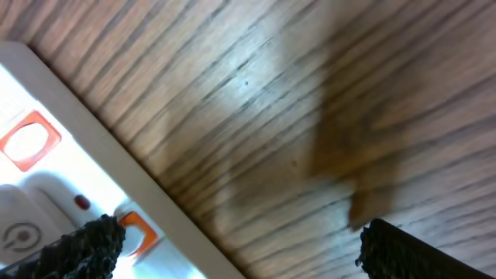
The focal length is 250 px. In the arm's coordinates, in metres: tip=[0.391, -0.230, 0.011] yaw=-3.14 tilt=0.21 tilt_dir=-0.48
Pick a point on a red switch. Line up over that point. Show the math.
Red switch: pixel (29, 141)
Going straight down, the gripper lands at: (252, 205)
Offset right in the image ≈ -0.084 m
Offset up in the image ≈ 0.030 m
Image right, in the arm's axes = (cos(yaw), sin(yaw)) = (cos(-3.14), sin(-3.14)) = (-1.000, -0.002)
Image up, in the arm's axes = (-sin(yaw), cos(yaw)) = (0.002, -1.000)
Move = offset right * image right + offset up * image up = -0.084 * (-1.000, -0.002) + 0.030 * (0.002, -1.000) = (0.084, -0.030) m
New position = tip + move = (0.391, -0.230) + (0.084, -0.030) = (0.475, -0.260) m
Length of the move = sqrt(0.084^2 + (-0.030)^2) = 0.089 m
Lined up before moving (within 0.02 m)? 0.089 >= 0.02, so no
